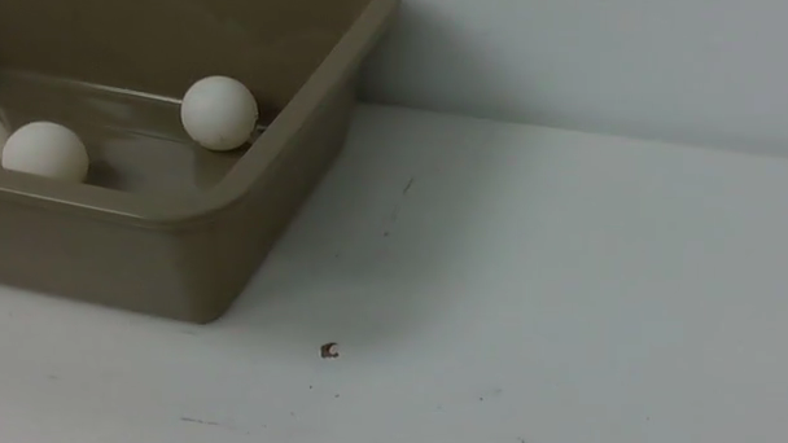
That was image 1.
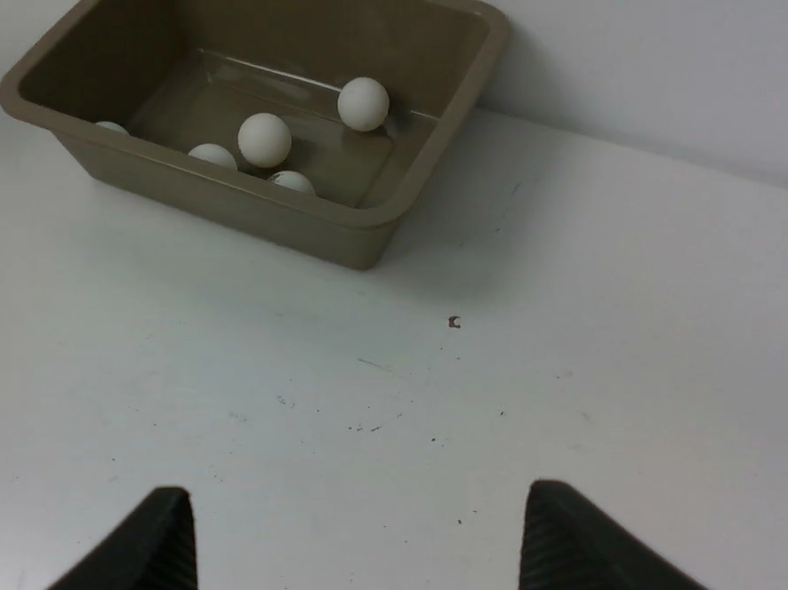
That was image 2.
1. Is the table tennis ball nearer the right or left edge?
Left.
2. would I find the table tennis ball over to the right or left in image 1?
Left.
